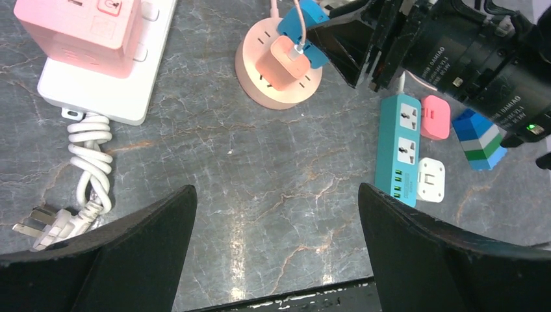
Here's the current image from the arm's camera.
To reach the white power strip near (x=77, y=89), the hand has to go left.
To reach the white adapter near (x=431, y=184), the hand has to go right.
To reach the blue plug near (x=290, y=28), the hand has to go right.
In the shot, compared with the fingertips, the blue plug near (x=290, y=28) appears higher.
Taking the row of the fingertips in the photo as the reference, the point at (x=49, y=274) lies below it.
